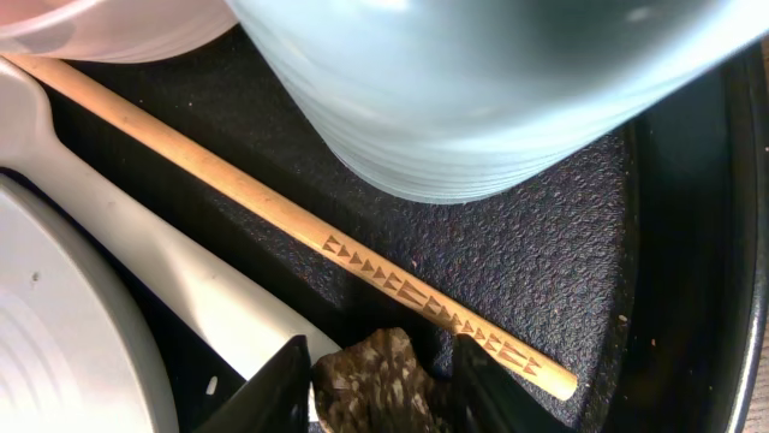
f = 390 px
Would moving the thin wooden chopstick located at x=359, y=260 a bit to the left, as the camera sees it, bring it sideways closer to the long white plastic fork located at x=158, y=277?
yes
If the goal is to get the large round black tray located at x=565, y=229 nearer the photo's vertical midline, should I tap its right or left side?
right
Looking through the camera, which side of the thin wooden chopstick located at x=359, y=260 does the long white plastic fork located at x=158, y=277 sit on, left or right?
left
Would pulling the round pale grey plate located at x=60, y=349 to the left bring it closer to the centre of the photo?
no
